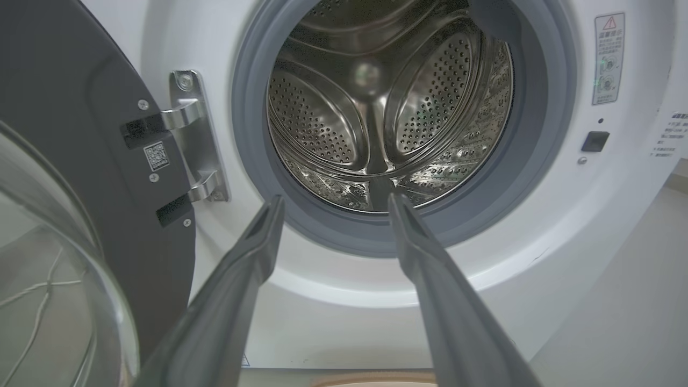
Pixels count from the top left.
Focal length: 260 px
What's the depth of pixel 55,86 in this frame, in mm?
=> 147mm.
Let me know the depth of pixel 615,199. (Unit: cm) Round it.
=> 29cm.
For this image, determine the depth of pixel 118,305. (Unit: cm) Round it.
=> 13cm.
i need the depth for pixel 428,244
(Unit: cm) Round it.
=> 8cm.
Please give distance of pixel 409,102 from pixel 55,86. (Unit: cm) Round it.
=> 62cm.
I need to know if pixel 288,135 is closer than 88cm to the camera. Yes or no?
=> Yes.
